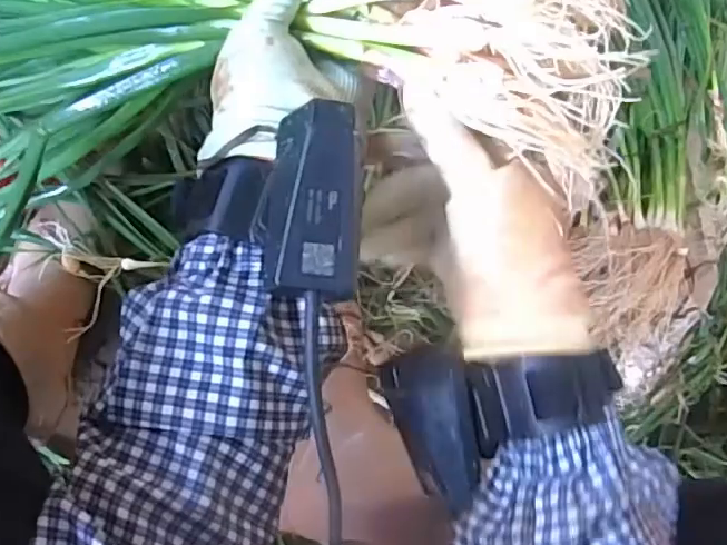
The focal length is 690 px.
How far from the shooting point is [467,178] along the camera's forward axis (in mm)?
289

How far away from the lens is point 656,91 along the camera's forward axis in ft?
2.502

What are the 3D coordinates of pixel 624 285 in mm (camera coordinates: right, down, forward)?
(267, 8, 671)

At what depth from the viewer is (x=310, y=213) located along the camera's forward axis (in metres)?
0.239

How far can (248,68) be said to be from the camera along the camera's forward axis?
0.953 ft

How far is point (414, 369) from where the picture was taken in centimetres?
28.2

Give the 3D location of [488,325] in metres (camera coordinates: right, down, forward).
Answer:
(0.053, 0.022, 0.286)

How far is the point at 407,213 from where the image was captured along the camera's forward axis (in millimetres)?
317

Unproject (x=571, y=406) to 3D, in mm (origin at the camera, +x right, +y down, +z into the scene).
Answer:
(86, 54, 270)

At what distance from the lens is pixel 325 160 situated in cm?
23.9

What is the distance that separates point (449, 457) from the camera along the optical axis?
280 mm

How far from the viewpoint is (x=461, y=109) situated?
28.7 cm
